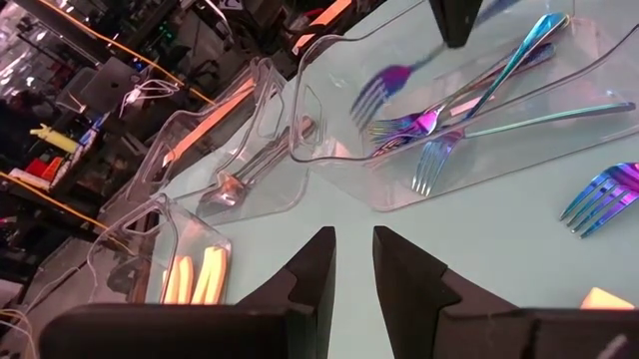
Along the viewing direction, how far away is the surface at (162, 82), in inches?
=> Depth: 75.3 in.
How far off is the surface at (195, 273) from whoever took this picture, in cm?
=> 43.0 cm, roughly.
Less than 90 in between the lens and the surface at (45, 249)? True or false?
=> False.
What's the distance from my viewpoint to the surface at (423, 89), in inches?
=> Roughly 14.1 in from the viewpoint.
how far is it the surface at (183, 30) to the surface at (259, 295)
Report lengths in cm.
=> Just about 395.4 cm.
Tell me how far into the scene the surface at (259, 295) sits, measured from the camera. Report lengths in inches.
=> Around 2.4 in.
